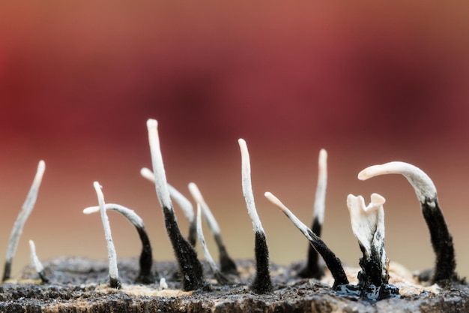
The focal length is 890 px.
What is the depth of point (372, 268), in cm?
18.0
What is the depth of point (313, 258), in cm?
23.1
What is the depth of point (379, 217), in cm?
17.8
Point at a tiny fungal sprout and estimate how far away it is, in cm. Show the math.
Pixel: (171, 223)
Edge pixels: (148, 119), (195, 289)
Span in the image = √((195 - 148)² + (289 - 119)²) = 176 px
Physical span ≈ 3.9 cm
Distance = focal length × physical span / span in the image = 890 × 3.9 / 176 = 19.7 cm
